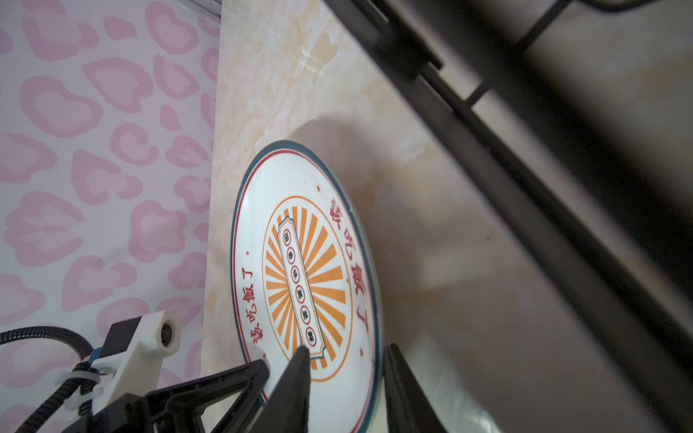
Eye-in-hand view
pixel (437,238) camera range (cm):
10.5
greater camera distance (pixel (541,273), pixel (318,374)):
pixel (318,374)
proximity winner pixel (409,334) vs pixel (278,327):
pixel (409,334)
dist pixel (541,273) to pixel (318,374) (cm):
12.6
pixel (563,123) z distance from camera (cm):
7.5
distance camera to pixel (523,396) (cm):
8.1
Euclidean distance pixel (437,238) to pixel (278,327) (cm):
14.1
